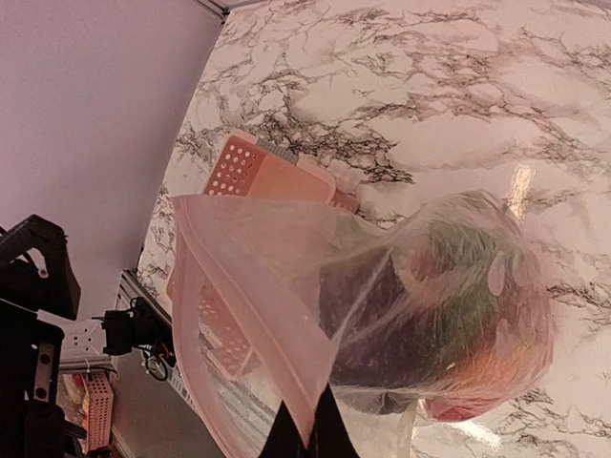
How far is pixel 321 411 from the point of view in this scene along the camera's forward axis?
0.072 meters

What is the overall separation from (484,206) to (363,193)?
15.5 centimetres

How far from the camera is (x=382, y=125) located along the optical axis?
0.412 metres

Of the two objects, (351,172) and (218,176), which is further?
(218,176)

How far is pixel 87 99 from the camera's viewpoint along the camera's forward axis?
57.4cm

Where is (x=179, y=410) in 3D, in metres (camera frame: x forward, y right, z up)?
(0.587, -0.246, -0.385)

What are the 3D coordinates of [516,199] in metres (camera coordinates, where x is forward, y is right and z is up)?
(0.304, 0.239, 0.029)

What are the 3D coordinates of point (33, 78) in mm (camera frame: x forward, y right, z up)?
(470, -533, 299)

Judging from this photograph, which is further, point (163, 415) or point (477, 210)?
point (163, 415)

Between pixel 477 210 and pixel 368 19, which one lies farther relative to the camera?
pixel 368 19

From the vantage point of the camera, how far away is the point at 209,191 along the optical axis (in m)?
0.480

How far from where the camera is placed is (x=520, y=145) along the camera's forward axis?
1.000 feet

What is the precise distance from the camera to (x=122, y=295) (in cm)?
77.3

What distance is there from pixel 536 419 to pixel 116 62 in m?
0.941

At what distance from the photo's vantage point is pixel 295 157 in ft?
1.251

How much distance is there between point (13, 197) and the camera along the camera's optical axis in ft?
1.676

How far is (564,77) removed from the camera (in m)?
0.272

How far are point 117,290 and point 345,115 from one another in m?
0.714

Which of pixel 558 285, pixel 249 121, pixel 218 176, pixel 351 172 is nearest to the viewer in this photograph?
pixel 558 285

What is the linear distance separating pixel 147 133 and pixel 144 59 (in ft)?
0.584

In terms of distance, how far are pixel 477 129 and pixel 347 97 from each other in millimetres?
194

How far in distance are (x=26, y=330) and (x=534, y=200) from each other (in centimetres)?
44.5

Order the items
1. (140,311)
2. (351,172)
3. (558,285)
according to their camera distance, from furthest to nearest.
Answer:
1. (140,311)
2. (351,172)
3. (558,285)
